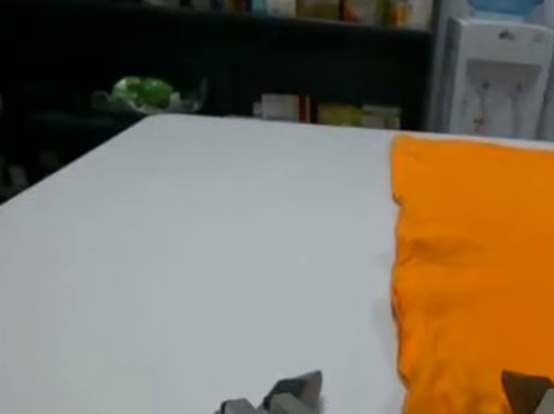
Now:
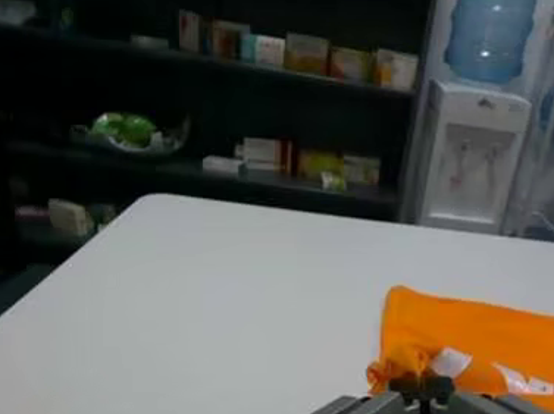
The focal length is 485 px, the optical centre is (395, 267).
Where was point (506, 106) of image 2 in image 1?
[529, 37]
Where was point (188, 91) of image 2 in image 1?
[203, 51]
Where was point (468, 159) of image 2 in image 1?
[490, 97]
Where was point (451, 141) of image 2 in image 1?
[472, 79]
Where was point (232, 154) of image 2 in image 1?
[251, 113]
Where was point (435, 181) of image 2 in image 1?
[458, 123]
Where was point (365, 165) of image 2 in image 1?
[385, 114]
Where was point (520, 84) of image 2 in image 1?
[544, 13]
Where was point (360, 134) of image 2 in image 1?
[379, 83]
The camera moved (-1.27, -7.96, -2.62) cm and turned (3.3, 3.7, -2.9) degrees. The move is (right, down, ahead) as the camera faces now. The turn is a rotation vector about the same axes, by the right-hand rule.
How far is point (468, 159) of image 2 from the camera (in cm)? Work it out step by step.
Same point in image 1: (490, 97)
Lens distortion: small
Without the rotation = (490, 97) rotated by (-3.3, -3.7, 2.9) degrees = (464, 133)
Parallax in y = 133 - 159 = -26 px
Pixels from centre = 133 - 267 = -134 px
Depth = (focal length * move down - pixels from centre * move ahead) / parallax = (485 * (-7.96) - (-134) * (-2.62)) / (-26) = (-3860.6 - 351.08) / (-26) = -4211.68 / (-26) = 162.0 cm
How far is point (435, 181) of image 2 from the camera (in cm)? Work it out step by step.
Same point in image 1: (458, 123)
Lens distortion: small
Without the rotation = (458, 123) rotated by (-3.3, -3.7, 2.9) degrees = (432, 156)
Parallax in y = 156 - 181 = -25 px
Pixels from centre = 156 - 267 = -111 px
Depth = (focal length * move down - pixels from centre * move ahead) / parallax = (485 * (-7.96) - (-111) * (-2.62)) / (-25) = (-3860.6 - 290.82) / (-25) = -4151.42 / (-25) = 166.1 cm
